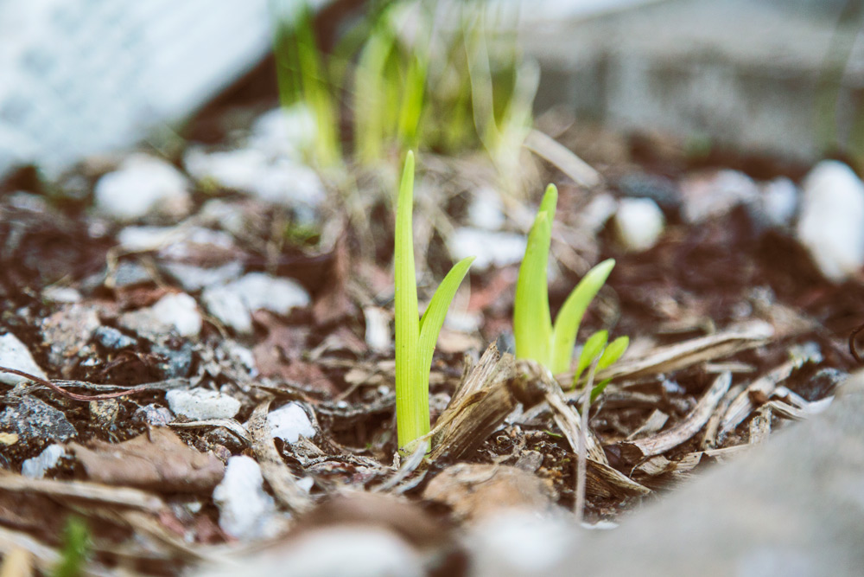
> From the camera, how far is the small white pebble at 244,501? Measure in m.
0.145m
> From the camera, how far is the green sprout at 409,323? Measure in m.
0.156m
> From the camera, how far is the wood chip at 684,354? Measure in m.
0.192m
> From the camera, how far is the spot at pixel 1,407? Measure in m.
0.162m
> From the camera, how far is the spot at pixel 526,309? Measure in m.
0.175m
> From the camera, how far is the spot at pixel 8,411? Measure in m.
0.160m
